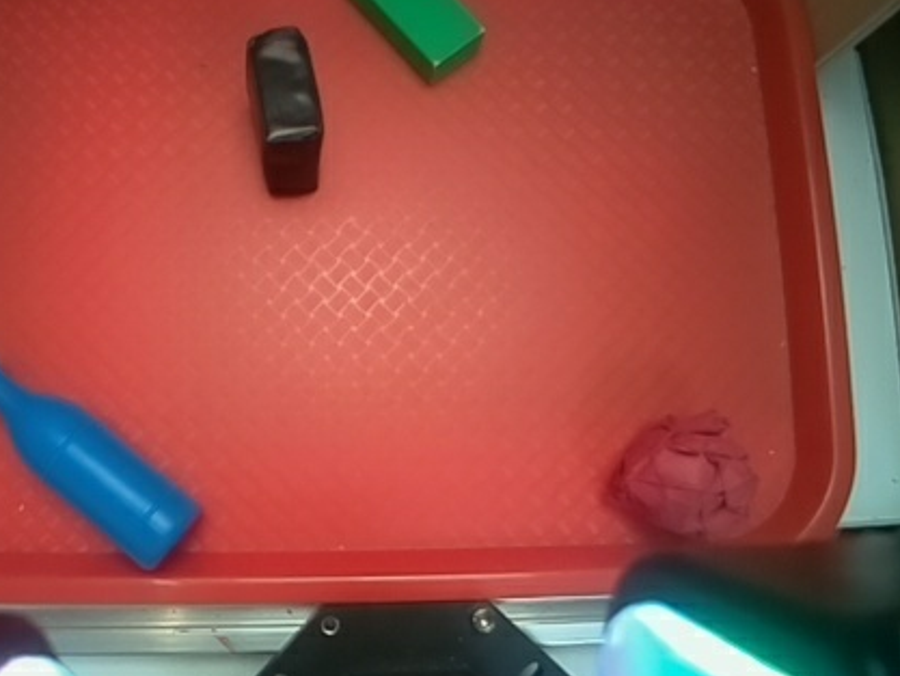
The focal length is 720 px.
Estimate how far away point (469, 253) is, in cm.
29.8
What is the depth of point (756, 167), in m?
0.305
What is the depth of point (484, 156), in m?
0.302
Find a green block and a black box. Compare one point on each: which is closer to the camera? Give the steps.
Green block: pixel (415, 11), depth ~ 29.5 cm
Black box: pixel (288, 106), depth ~ 25.7 cm
Comparison: 25.7 < 29.5
Closer to the camera: black box
